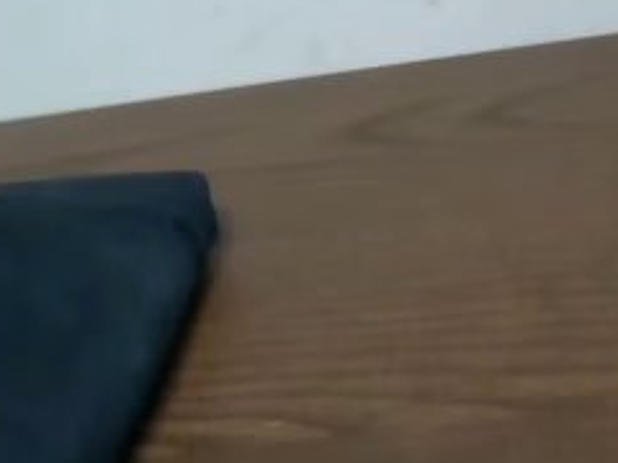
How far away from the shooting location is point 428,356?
350 millimetres

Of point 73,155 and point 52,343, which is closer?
point 52,343

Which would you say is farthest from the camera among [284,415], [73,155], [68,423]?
[73,155]

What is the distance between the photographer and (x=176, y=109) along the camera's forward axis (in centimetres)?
61.2

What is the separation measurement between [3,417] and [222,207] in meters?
0.20

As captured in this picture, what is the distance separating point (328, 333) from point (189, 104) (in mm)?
294

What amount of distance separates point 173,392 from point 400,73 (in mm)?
316

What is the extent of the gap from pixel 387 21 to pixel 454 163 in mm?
153

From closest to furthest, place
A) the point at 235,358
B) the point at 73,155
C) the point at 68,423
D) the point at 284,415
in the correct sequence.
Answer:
1. the point at 68,423
2. the point at 284,415
3. the point at 235,358
4. the point at 73,155

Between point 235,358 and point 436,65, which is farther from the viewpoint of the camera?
point 436,65

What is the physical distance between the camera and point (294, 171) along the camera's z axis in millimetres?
503

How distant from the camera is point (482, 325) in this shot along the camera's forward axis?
1.175 feet

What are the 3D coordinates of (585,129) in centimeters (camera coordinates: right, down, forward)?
(16.3, -6.0, 47.8)

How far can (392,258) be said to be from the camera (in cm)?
41.2

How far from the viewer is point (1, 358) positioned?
13.51 inches

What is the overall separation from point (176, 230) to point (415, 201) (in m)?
0.13

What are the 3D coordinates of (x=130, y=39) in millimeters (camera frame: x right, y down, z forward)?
(-125, -136, 601)

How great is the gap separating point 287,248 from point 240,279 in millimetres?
30

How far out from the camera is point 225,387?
0.36 meters

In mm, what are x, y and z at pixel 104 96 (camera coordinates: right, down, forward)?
(-149, -100, 629)

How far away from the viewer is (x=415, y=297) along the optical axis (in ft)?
1.26

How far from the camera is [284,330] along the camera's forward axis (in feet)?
1.26

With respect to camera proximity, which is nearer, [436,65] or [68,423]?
[68,423]
